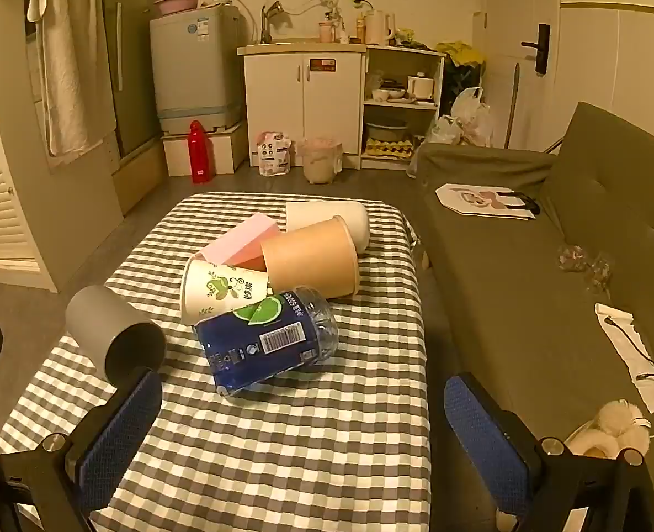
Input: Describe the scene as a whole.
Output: A gripper reaches into a small living space where several cups and containers lie in a loose pile on a checkered cloth. A long sofa runs along the right side, with a soft toy and a few other items on or near it. At the back there is a kitchen counter with white cabinets, a small appliance and a door.
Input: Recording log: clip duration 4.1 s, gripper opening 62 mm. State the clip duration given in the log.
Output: The clip duration is 4.1 s.
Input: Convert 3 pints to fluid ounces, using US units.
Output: Three US pints equal 48 US fluid ounces.
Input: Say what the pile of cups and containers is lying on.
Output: The pile is lying on a checkered cloth.
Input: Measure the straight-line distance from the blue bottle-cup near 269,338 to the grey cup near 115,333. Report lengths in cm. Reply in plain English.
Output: The distance from the blue bottle-cup near 269,338 to the grey cup near 115,333 is 12.8 centimeters.
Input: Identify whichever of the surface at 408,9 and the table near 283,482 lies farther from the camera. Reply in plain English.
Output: Out of the surface at 408,9 and the table near 283,482, the one further from the camera is the surface at 408,9.
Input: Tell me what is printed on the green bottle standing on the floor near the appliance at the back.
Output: That bottle is red, not green; no print is readable.
